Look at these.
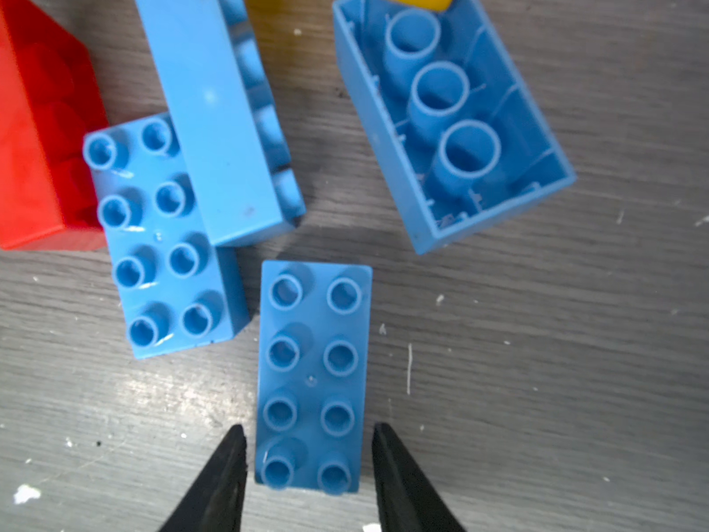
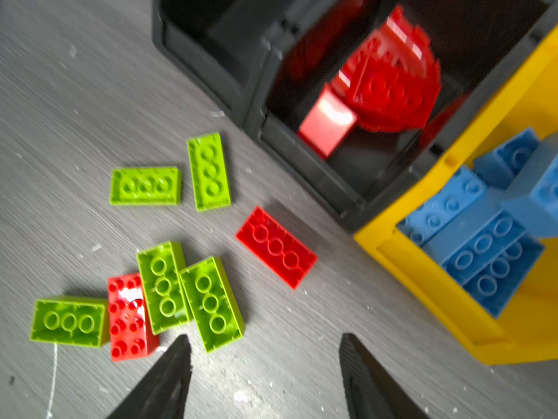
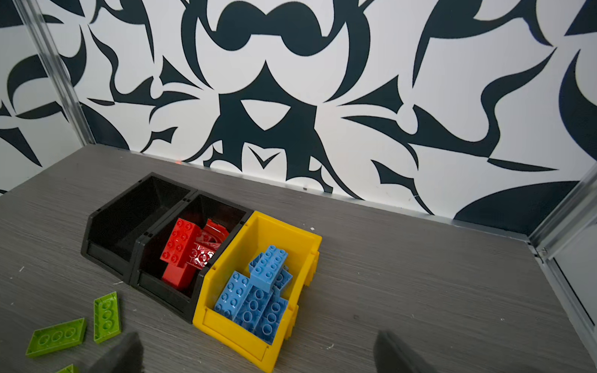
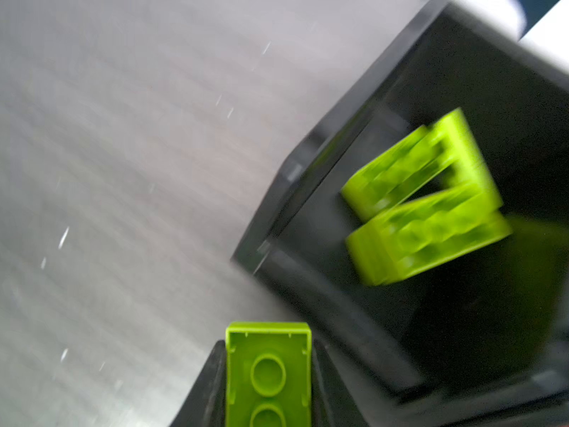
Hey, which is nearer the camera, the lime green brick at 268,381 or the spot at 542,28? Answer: the lime green brick at 268,381
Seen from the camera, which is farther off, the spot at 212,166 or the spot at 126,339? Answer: the spot at 212,166
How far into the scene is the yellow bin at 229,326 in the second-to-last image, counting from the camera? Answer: 306 millimetres
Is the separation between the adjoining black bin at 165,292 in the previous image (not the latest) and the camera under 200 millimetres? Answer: no
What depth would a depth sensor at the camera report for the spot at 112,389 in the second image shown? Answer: 201 millimetres
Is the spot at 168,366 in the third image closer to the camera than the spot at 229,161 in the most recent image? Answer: no
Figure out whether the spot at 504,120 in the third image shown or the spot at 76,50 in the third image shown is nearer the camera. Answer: the spot at 504,120 in the third image shown
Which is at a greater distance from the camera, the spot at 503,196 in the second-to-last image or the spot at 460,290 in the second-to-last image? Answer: the spot at 503,196 in the second-to-last image
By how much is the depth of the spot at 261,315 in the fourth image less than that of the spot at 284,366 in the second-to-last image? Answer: 167 millimetres
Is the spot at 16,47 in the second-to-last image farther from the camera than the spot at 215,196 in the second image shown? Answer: yes
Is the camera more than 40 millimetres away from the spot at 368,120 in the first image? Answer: yes
